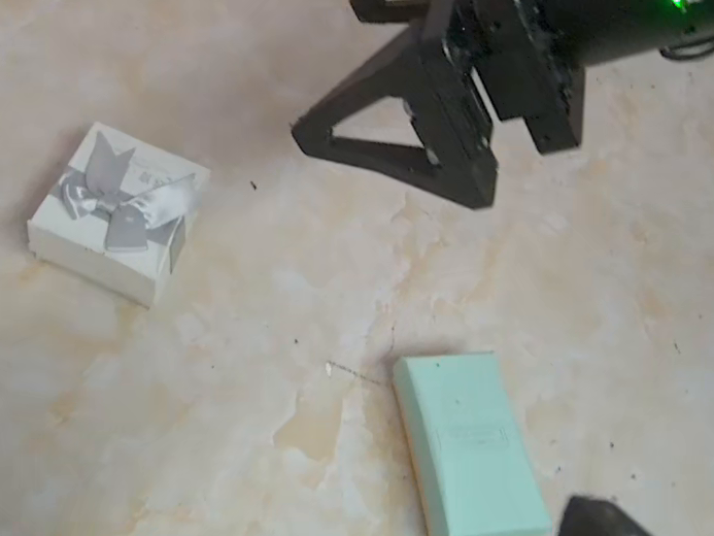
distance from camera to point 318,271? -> 16.3in.
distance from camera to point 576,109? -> 10.2in.
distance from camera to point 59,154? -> 15.6in.
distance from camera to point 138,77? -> 17.3in.
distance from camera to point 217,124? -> 17.3in.
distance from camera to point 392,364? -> 15.8in.
